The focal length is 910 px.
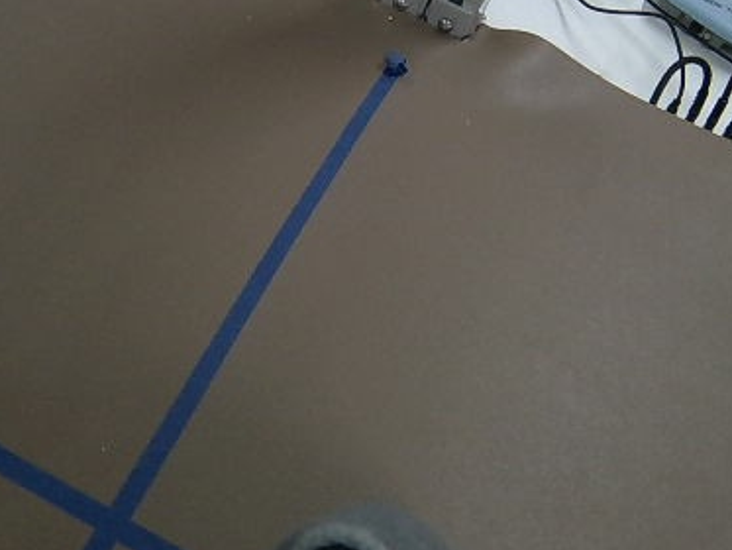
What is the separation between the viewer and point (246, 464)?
1.333ft

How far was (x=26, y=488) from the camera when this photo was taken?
37.7 centimetres

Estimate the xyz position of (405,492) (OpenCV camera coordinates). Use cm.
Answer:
(1.7, 9.7, 41.8)

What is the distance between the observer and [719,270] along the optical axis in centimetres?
53.7

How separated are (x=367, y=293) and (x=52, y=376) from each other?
0.529 feet

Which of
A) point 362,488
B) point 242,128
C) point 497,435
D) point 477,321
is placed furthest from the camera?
point 242,128

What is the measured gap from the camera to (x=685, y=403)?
18.95 inches

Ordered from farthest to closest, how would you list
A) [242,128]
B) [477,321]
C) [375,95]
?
[375,95], [242,128], [477,321]

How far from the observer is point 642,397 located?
0.476 meters

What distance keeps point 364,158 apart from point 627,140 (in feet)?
0.576

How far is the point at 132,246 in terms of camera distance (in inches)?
17.78

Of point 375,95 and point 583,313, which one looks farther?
point 375,95

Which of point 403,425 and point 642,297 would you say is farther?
point 642,297

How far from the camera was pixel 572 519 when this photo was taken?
1.413ft

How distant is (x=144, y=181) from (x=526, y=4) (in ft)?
1.496

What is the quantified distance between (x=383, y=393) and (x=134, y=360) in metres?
0.119

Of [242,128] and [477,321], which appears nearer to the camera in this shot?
[477,321]

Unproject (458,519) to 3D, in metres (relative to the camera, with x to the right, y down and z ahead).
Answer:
(0.041, 0.109, 0.417)

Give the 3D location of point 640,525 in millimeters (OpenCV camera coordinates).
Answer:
(127, 115, 438)

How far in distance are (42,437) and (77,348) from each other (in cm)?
4.5

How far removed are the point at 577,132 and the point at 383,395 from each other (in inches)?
9.18

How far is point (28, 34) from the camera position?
1.679 feet

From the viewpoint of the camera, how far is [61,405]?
400 mm
